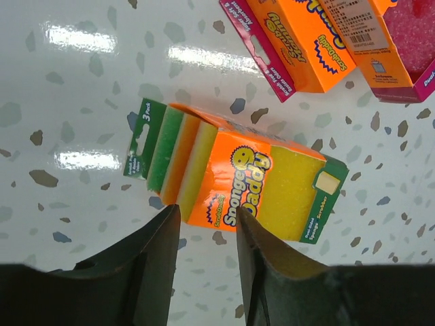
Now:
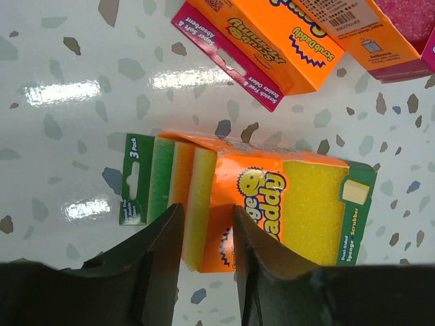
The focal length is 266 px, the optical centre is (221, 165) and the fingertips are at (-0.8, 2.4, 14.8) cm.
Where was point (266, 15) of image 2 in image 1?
[301, 18]
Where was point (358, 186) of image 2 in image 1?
[330, 178]
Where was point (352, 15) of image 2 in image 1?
[369, 37]
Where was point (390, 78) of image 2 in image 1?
[386, 98]
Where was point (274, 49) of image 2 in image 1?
[299, 48]
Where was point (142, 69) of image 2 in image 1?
[184, 35]
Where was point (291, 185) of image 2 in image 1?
[275, 166]
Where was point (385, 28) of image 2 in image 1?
[391, 54]
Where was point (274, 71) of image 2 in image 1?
[294, 67]
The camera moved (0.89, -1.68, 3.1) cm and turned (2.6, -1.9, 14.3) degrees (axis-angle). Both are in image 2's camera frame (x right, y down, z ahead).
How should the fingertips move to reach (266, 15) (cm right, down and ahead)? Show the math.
Match in image 1: (301, 18)
Lens distortion: small
Corrected for the turn = (301, 18) rotated by (-2.6, 1.9, -14.3) degrees = (272, 16)
Disparity in x = 272 - 266 = 6 px, too small to triangulate
Estimated depth ≈ 15.6 cm
Right of the camera = (x - centre x) × depth / focal length = (266 - 221) × 15.6 / 266 = 2.6 cm
Down from the camera = (y - centre y) × depth / focal length = (15 - 165) × 15.6 / 266 = -8.8 cm
From the fingertips = (right, down, depth) - fingertips = (2.6, -8.8, 15.6) - (-0.8, 2.4, 14.8) = (3.4, -11.2, 0.8) cm
Would closing now pinch that exact spot? no
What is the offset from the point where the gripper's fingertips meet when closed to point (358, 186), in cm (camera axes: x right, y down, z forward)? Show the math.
Match in image 1: (330, 178)
Lens distortion: small
Corrected for the turn = (330, 178) rotated by (-2.6, 1.9, -14.3) degrees = (342, 161)
Disparity in y = 161 - 186 = -25 px
Pixels from centre = 161 - 165 = -4 px
Depth = (focal length × move down - pixels from centre × move ahead) / disparity = (266 × (-1.68) - (-4) × 3.1) / (-25) = (-446.88 - (-12.4)) / (-25) = -434.48 / (-25) = 17.4 cm
Right of the camera = (x - centre x) × depth / focal length = (358 - 221) × 17.4 / 266 = 9.0 cm
Down from the camera = (y - centre y) × depth / focal length = (186 - 165) × 17.4 / 266 = 1.4 cm
From the fingertips = (right, down, depth) - fingertips = (9.0, 1.4, 17.4) - (-0.8, 2.4, 14.8) = (9.8, -1.0, 2.6) cm
Would closing now pinch that exact spot? no
